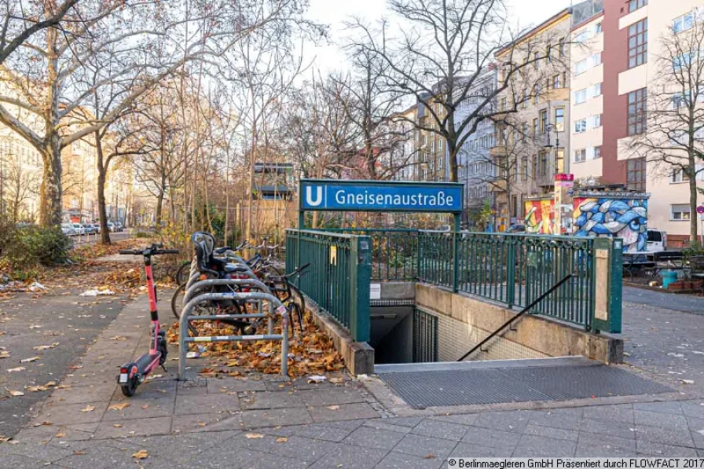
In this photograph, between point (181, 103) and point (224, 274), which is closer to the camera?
point (224, 274)

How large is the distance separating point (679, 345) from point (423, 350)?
467 cm

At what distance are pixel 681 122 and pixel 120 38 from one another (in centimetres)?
2602

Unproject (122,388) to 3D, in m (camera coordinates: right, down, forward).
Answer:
(-1.80, 1.21, 4.87)

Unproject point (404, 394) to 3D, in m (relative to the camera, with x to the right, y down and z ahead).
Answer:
(0.43, 1.32, 5.09)

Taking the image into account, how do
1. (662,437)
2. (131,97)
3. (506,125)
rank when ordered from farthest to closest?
1. (506,125)
2. (131,97)
3. (662,437)

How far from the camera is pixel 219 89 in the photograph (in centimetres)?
1470

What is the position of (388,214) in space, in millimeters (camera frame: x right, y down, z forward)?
(1124, -628, 19062)

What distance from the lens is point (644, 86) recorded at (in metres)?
40.9

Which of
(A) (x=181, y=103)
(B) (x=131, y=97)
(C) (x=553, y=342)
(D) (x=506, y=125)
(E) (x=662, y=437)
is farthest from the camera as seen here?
(D) (x=506, y=125)

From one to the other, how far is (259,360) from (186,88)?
32.4 ft

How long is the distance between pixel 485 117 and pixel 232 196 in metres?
10.4

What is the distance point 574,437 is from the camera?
4086 mm

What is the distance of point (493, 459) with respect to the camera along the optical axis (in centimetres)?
373

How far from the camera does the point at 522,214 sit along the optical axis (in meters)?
59.1

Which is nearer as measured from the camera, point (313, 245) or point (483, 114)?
point (313, 245)

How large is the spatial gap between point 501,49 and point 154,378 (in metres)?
21.8

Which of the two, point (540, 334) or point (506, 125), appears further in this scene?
point (506, 125)

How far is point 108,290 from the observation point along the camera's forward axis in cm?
1255

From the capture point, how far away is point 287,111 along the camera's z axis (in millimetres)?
19859

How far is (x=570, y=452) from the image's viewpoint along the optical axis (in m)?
3.85

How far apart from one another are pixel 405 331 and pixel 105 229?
2523 cm

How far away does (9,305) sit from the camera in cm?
1029
